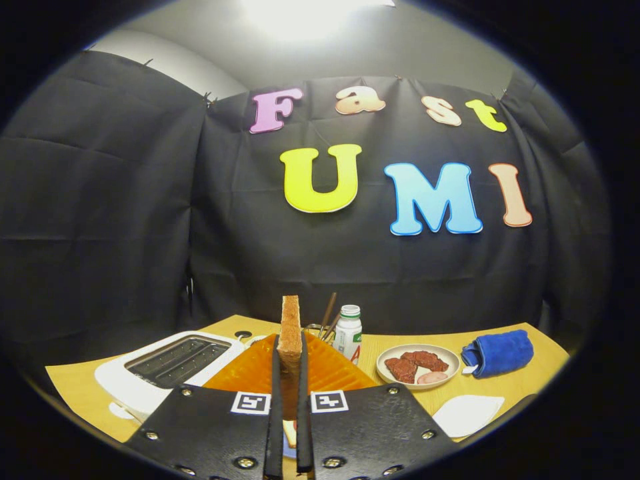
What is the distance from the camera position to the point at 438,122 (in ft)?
2.24

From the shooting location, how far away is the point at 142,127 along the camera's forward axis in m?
0.52

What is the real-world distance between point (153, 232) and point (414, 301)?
1018 millimetres

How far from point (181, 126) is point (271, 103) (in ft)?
1.52

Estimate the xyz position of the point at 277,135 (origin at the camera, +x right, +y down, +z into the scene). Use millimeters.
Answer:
(-171, -531, 823)

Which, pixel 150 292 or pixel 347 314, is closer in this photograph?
pixel 347 314

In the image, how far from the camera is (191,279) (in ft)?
2.75

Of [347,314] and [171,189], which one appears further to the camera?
[171,189]

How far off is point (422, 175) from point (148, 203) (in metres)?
1.05

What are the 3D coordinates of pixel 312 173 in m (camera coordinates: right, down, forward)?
(-0.023, -0.287, 0.777)

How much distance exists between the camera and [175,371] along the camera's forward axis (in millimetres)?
159

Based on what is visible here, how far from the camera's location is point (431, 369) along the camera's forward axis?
0.35m

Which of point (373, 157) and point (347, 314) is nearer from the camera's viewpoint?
point (347, 314)

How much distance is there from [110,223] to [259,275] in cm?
62.0

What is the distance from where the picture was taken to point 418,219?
2.243ft

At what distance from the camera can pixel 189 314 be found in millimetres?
813

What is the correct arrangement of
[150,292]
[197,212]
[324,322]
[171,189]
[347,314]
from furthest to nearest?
[197,212] > [171,189] > [150,292] > [324,322] > [347,314]

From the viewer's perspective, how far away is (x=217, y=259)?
0.81 meters

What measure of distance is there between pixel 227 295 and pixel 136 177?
26.78 inches

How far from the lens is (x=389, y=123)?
0.73 m

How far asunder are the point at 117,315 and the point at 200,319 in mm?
418

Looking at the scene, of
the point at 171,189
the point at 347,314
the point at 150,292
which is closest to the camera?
the point at 347,314

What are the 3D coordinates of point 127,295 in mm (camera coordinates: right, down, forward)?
(-699, 235, 521)
